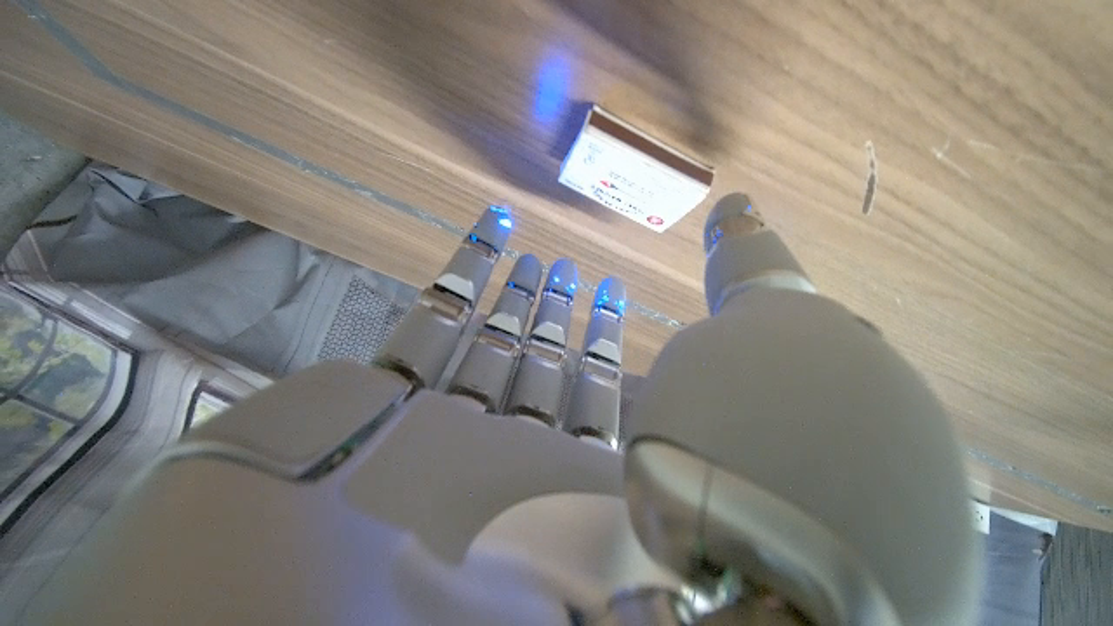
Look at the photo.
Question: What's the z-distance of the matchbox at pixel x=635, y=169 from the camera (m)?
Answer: 0.149 m

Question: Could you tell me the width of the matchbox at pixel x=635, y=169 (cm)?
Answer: 3.3 cm

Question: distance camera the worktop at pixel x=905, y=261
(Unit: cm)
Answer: 17.1 cm

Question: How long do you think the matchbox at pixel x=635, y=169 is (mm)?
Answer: 54 mm

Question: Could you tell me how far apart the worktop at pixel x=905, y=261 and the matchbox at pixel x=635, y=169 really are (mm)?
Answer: 128 mm

